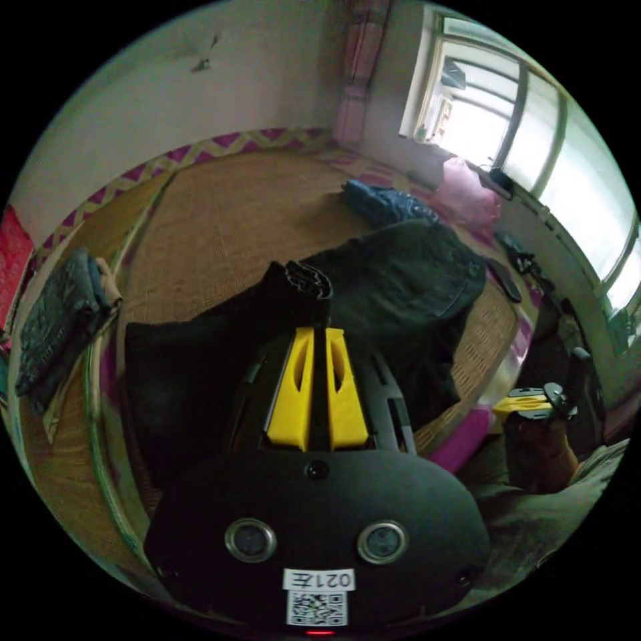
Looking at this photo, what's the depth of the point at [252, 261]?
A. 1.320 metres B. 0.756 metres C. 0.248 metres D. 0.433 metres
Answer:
D
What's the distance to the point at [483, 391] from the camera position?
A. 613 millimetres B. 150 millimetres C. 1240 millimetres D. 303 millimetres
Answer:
D
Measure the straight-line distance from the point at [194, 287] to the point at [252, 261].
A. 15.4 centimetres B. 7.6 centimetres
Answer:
A
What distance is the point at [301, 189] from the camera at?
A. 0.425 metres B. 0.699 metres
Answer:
B
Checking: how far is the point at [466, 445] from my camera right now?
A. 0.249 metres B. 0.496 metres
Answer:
A
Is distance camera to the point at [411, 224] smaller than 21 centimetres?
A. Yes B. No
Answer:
B
